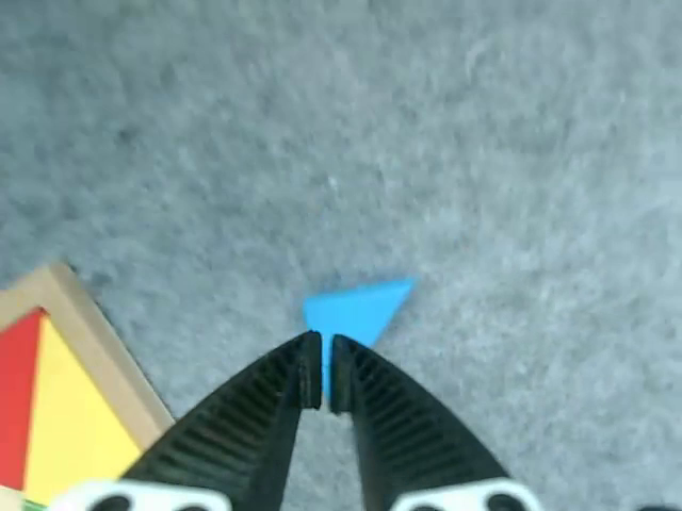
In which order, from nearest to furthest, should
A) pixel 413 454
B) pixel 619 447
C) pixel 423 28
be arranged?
pixel 413 454 < pixel 423 28 < pixel 619 447

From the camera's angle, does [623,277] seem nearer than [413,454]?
No

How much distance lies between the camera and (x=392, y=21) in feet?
0.445

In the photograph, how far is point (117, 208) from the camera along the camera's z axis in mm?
156

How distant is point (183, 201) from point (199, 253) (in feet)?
0.057

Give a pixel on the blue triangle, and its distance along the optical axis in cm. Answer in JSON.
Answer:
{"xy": [356, 307], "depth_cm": 14.7}

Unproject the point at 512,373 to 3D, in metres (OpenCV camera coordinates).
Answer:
(0.051, 0.038, 0.154)

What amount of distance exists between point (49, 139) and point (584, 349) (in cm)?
18.1

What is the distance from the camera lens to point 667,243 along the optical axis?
141mm

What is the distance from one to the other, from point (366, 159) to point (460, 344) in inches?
2.59

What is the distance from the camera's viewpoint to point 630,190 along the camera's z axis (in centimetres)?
13.9

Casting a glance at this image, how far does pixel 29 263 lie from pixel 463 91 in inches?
5.97

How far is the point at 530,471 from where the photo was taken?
0.161 metres

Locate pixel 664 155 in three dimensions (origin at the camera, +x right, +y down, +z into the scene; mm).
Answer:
(88, -28, 137)

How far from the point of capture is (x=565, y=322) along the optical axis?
149mm

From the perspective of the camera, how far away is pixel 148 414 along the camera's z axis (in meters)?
0.160

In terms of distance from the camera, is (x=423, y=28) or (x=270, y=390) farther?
(x=423, y=28)

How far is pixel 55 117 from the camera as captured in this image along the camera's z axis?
15.1 cm
